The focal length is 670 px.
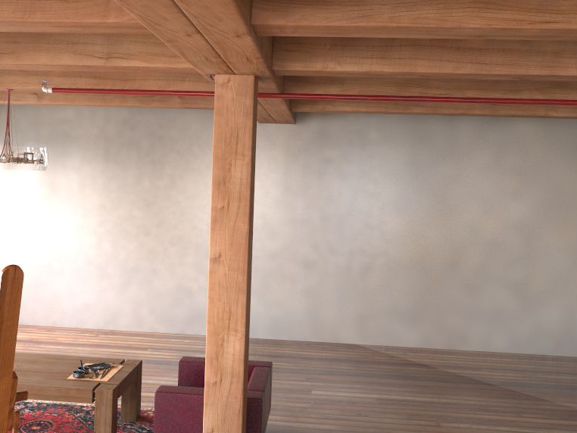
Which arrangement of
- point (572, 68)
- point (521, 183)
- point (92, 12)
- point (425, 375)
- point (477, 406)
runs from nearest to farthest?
point (92, 12) < point (572, 68) < point (477, 406) < point (425, 375) < point (521, 183)

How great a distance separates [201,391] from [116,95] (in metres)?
3.98

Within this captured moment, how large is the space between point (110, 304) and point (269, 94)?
209 inches

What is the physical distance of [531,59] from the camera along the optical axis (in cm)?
476

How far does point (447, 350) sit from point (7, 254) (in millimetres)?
6516

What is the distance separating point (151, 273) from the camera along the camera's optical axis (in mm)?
9757

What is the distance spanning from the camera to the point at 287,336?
31.9ft

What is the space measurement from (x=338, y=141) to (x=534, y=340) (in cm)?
384

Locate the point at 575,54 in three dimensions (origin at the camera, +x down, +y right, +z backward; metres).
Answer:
(-1.14, 2.02, -4.74)

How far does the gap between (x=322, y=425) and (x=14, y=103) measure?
17.2 ft

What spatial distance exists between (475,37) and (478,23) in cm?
24

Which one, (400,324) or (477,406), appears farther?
(400,324)

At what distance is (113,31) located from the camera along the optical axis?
12.0 feet

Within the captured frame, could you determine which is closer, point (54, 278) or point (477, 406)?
point (477, 406)

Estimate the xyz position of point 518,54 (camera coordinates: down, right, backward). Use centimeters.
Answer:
(-115, 163, -476)

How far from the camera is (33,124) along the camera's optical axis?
971 cm

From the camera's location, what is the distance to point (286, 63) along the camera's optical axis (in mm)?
4846

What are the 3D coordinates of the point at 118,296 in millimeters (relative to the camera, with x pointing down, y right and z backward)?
(1166, -2485, -9803)

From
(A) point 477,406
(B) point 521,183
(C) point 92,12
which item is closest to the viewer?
(C) point 92,12

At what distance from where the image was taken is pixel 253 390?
18.2 ft

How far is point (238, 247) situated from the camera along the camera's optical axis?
4946mm

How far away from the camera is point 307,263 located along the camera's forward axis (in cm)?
963

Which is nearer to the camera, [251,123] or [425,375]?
[251,123]
